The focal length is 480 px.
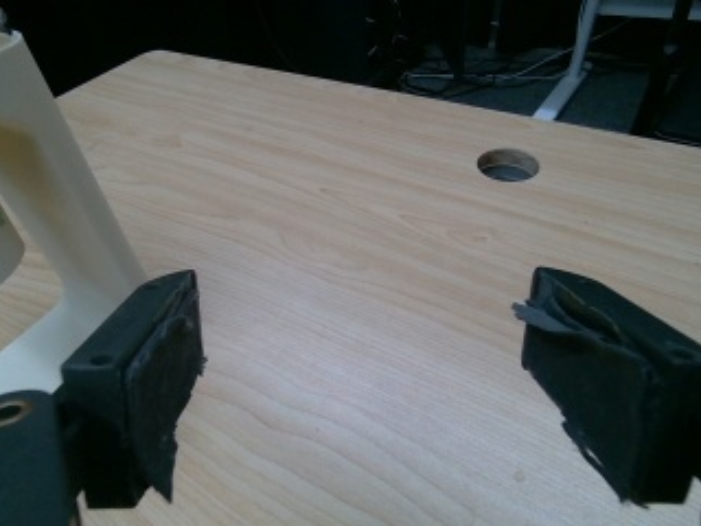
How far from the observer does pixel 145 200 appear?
16.12 inches

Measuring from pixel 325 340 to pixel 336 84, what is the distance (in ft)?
1.163

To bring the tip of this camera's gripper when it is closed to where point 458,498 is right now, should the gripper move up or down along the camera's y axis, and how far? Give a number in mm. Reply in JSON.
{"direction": "down", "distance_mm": 103}

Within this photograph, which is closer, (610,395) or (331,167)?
(610,395)

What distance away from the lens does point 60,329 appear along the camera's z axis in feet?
0.962

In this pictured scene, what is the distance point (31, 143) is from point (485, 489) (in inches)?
9.63

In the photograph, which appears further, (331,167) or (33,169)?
(331,167)

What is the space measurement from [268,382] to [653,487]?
22.5 centimetres

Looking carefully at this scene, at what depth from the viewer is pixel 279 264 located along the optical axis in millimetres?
342

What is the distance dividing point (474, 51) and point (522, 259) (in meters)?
2.075

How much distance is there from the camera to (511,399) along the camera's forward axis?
25.8 centimetres

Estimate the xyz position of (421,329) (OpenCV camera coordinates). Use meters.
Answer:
(0.043, 0.041, 0.293)

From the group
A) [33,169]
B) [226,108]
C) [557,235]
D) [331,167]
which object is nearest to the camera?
[33,169]

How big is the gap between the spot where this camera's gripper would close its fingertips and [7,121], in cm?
14.5

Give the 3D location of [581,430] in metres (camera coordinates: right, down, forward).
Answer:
(0.039, 0.029, 0.084)

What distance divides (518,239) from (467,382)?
0.411ft

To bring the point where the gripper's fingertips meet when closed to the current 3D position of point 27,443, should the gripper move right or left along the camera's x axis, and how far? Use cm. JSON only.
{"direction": "left", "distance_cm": 4.0}

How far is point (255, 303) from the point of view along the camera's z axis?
1.038ft

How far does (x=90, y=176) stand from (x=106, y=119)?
0.393m

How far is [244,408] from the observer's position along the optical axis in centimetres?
26.1

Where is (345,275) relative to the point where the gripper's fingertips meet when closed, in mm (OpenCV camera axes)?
(-6, 2, 217)

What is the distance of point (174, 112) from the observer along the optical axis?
1.721 feet

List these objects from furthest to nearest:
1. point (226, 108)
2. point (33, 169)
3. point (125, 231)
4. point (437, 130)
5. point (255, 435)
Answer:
1. point (226, 108)
2. point (437, 130)
3. point (125, 231)
4. point (255, 435)
5. point (33, 169)

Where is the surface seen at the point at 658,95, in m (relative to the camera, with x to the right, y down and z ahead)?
(0.585, -0.320, 0.940)

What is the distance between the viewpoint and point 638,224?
0.348 m

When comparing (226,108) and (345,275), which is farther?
(226,108)

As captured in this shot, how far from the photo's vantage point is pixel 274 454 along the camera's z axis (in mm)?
242
